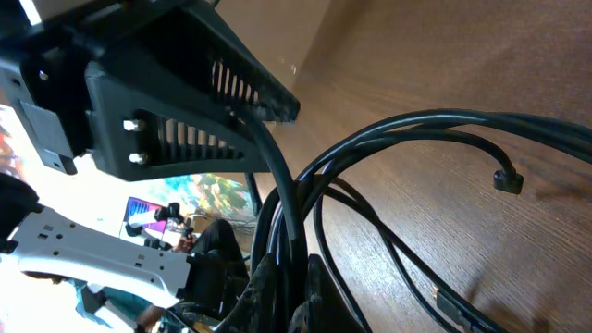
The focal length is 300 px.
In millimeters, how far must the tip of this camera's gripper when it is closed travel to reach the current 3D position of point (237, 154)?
68

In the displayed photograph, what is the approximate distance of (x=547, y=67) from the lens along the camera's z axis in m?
0.220

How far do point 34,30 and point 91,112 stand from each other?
0.123 ft

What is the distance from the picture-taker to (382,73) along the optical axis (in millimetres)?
440

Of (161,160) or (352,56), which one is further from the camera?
(352,56)

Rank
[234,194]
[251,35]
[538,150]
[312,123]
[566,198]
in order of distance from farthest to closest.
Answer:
[234,194]
[251,35]
[312,123]
[538,150]
[566,198]

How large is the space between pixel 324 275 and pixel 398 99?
35.0cm

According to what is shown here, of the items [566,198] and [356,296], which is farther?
[356,296]

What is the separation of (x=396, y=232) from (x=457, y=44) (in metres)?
0.209

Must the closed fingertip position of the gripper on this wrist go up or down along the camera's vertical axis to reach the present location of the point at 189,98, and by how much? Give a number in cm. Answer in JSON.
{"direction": "up", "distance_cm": 6.2}

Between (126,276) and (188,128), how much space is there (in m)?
0.315

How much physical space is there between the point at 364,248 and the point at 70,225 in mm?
348

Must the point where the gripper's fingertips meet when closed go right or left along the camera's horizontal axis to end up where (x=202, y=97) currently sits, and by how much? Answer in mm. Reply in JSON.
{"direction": "left", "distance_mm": 38}

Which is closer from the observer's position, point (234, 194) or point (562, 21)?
point (562, 21)

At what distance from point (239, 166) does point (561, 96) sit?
0.224m

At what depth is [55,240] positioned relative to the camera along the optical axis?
33.5cm

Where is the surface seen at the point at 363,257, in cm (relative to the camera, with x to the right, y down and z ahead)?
(8.0, 10.6, 34.4)

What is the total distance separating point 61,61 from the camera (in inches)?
4.46

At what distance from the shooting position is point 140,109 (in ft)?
0.397

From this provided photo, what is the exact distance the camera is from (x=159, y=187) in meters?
2.601

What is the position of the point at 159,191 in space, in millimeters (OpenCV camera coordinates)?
(-1169, 234, 2617)

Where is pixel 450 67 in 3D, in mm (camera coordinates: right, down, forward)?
(165, -103, 315)

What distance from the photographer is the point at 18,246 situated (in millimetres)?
313

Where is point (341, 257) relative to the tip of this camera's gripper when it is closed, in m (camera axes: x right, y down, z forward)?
(0.062, 0.082, 0.286)

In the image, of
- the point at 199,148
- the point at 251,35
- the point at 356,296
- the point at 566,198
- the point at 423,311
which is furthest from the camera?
the point at 251,35

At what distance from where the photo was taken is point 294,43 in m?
0.879

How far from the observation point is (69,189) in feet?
7.817
